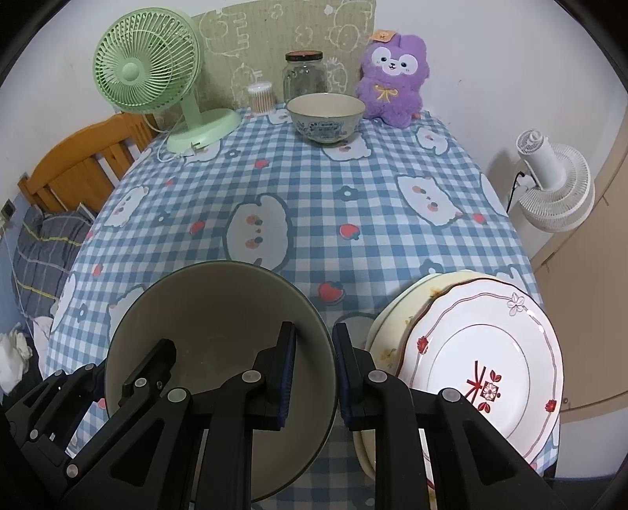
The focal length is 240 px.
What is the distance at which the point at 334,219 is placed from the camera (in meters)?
0.272

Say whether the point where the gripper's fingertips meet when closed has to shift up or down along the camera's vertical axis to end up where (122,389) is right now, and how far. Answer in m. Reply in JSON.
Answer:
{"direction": "down", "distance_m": 0.023}

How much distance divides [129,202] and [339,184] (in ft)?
1.151

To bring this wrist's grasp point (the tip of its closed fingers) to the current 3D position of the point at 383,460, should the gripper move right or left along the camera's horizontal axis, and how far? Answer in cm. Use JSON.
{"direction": "right", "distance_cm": 1.7}

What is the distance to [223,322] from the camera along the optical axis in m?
0.140

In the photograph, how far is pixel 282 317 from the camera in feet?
0.400

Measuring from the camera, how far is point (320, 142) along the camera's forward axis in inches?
14.32

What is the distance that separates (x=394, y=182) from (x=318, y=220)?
0.125 m

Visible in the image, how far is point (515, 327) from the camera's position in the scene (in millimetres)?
156

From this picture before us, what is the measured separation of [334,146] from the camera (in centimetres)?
35.8

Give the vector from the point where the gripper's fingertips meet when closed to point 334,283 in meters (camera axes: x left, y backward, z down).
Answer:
(-0.020, -0.101, -0.023)

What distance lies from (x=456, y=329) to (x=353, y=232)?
0.149 metres

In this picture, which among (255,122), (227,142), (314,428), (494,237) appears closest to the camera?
(314,428)

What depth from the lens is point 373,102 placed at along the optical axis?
0.371 m

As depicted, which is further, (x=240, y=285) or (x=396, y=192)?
(x=396, y=192)

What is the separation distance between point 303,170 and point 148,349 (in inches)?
11.47

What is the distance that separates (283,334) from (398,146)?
14.99 inches

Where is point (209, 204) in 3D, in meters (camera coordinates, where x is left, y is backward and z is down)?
(0.138, -0.295, -0.087)

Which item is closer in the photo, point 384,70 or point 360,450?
point 360,450

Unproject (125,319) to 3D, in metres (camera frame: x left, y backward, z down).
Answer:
(0.108, -0.107, 0.029)

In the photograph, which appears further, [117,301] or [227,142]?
[227,142]

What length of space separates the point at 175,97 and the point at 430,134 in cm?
46.7

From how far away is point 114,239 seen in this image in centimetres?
27.7

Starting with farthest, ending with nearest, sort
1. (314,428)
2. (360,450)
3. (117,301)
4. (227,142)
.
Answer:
(227,142), (117,301), (360,450), (314,428)

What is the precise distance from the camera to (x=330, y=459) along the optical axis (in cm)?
14.9

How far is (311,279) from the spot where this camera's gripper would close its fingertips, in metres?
0.107

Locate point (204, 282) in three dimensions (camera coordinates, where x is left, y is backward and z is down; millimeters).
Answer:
(62, -129, 8)
